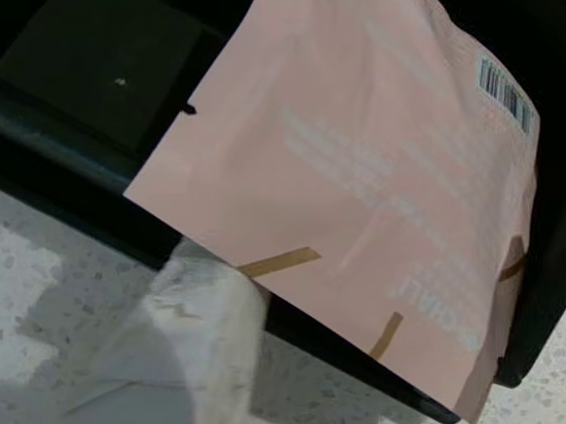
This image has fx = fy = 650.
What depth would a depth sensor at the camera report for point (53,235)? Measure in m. 0.213 meters
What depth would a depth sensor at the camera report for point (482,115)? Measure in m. 0.138 meters
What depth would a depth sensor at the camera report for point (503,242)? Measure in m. 0.143 meters
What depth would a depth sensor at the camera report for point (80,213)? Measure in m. 0.200 meters
